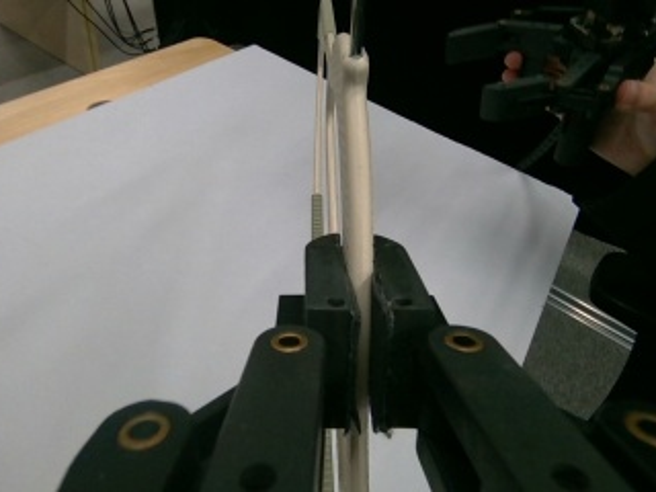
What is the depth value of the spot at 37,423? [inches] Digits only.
10.1

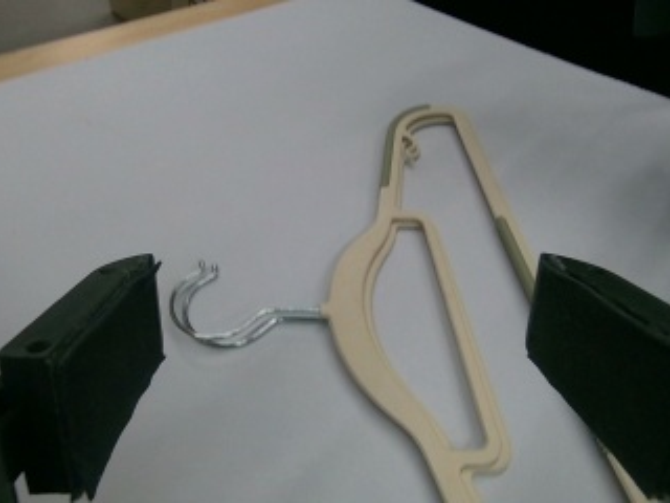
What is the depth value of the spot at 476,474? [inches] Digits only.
7.9

